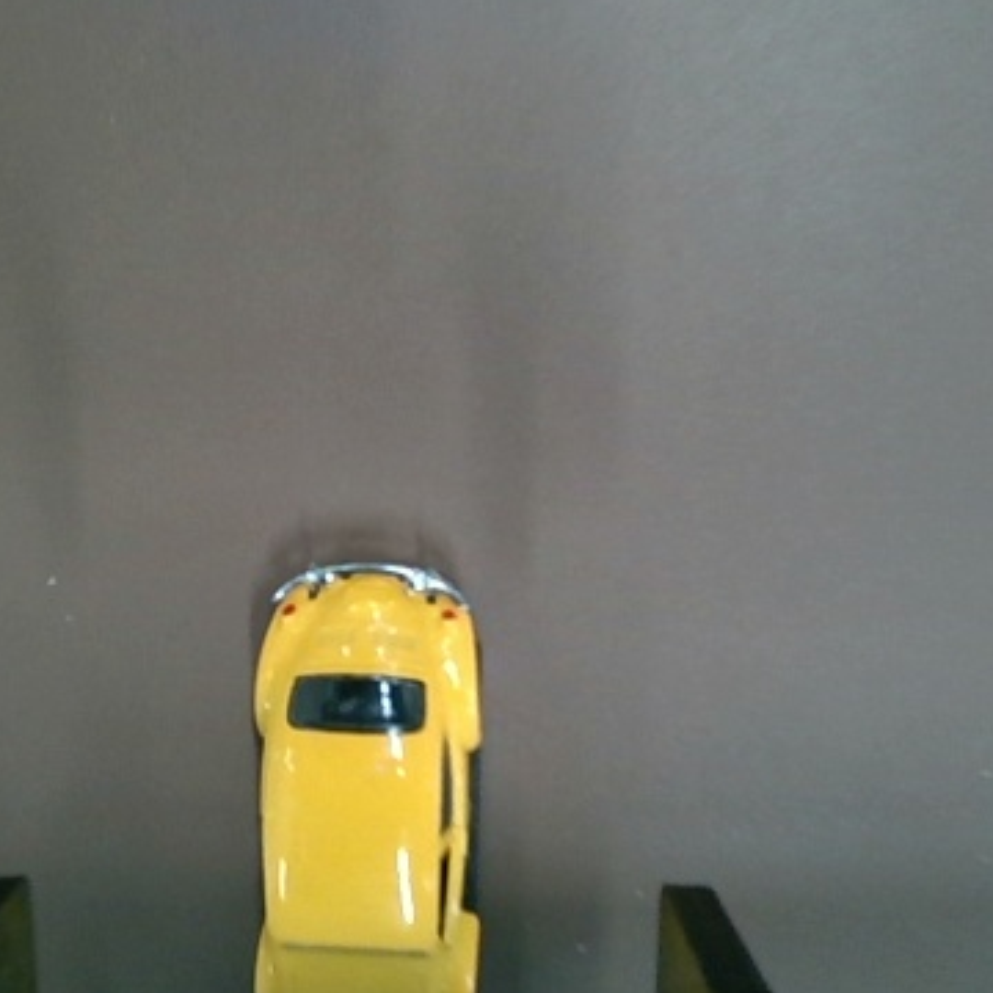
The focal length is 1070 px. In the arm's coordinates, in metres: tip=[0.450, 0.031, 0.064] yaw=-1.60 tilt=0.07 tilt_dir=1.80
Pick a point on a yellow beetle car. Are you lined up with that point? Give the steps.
Yellow beetle car: at (368, 679)
Where the gripper would land: (375, 832)
Gap right in the picture ≈ -0.002 m
Gap up in the picture ≈ 0.026 m
Picture right, in the arm's axes = (cos(yaw), sin(yaw)) = (cos(-1.60), sin(-1.60)) = (-0.029, -1.000)
Picture up, in the arm's axes = (-sin(yaw), cos(yaw)) = (1.000, -0.029)
Move = gap right * picture right + gap up * picture up = -0.002 * (-0.029, -1.000) + 0.026 * (1.000, -0.029) = (0.026, 0.001) m
New position = tip + move = (0.450, 0.031) + (0.026, 0.001) = (0.476, 0.032) m
Length of the move = sqrt(0.026^2 + 0.001^2) = 0.026 m
Lined up (within 0.02 m)? 0.026 >= 0.02, so no
